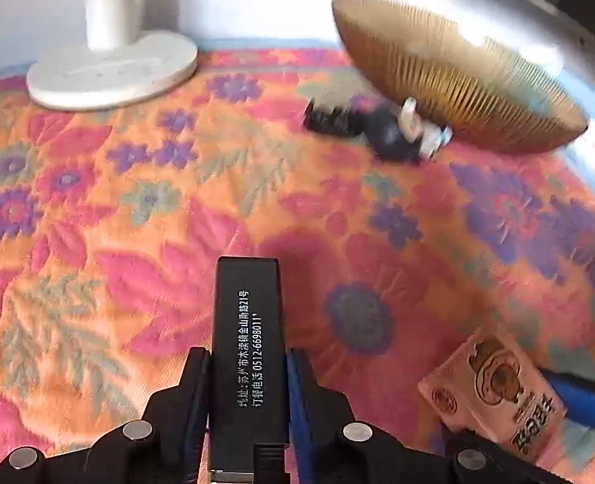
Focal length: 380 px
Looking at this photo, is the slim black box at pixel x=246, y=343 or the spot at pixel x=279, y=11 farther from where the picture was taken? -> the spot at pixel x=279, y=11
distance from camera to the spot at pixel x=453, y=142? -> 29.5 cm
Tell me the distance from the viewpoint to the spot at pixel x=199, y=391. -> 9.2 cm
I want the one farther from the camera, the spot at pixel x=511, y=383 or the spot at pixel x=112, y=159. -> the spot at pixel x=112, y=159
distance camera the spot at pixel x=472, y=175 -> 26.5 cm
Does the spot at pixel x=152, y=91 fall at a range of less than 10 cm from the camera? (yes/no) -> no
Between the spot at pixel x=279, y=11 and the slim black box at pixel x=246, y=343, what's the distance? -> 43.0 cm
